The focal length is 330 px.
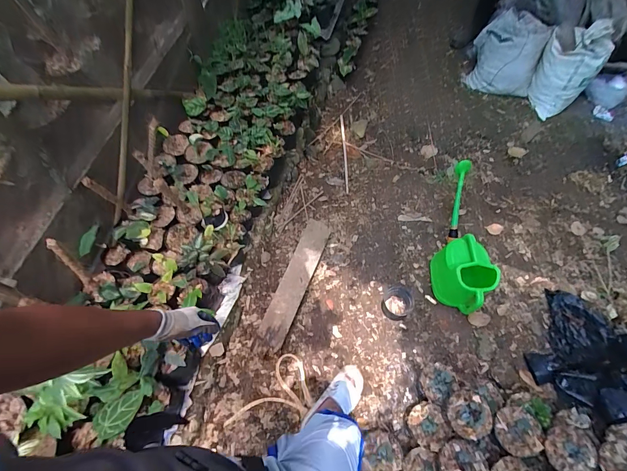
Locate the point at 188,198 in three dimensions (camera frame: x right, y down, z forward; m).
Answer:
(-0.566, -0.164, 1.487)

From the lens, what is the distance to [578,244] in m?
1.500

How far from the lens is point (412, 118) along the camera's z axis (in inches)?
73.67

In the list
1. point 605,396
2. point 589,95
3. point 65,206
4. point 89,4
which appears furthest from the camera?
point 589,95

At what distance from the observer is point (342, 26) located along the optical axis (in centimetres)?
212.2

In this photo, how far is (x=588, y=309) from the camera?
125.6 centimetres

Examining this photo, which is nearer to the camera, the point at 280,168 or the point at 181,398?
the point at 181,398

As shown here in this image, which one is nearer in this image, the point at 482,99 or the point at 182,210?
the point at 182,210

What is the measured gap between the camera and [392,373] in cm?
125.2

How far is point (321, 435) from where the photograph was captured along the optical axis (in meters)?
0.677

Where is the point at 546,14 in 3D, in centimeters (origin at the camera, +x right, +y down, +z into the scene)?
(111.9, -105.8, 163.4)

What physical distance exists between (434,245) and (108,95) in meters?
1.512

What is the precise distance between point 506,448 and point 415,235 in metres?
0.845

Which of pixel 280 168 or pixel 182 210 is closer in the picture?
pixel 182 210

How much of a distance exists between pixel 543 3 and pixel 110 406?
250.0cm

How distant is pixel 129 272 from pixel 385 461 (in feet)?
3.906

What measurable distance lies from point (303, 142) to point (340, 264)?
740 mm

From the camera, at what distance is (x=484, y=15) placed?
1.920 metres

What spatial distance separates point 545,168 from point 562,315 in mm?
839

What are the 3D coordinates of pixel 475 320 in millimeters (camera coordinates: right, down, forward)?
(651, 347, 1324)

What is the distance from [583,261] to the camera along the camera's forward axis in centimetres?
143.6

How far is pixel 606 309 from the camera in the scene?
4.129 feet

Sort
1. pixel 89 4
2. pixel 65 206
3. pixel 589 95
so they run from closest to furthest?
pixel 65 206 → pixel 89 4 → pixel 589 95
